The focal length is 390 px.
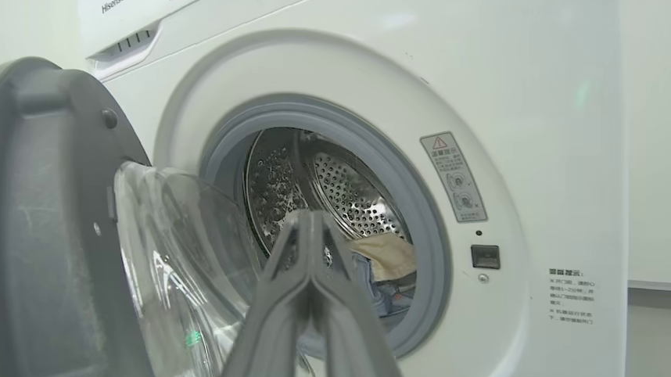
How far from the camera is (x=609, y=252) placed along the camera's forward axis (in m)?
0.261

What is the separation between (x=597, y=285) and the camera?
270mm

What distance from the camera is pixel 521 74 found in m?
0.247

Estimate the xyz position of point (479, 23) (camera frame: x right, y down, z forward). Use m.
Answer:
(0.088, -0.102, 0.247)

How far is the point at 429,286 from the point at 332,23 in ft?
0.762

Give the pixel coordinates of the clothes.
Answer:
(382, 272)

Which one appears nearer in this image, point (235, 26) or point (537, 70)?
point (537, 70)

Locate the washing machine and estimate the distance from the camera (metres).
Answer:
[545,101], 0.246 metres

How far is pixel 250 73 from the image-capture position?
0.349m

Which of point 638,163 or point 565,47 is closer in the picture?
point 565,47

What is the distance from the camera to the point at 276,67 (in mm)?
335

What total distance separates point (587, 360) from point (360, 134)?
0.233 m

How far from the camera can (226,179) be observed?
46.1 cm

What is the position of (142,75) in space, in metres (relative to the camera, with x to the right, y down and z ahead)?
(-0.208, -0.122, 0.394)

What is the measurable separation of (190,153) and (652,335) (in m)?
0.876

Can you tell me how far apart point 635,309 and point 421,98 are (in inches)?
32.38

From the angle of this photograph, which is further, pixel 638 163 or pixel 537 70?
pixel 638 163

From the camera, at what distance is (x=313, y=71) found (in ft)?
1.054

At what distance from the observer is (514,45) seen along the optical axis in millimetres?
242
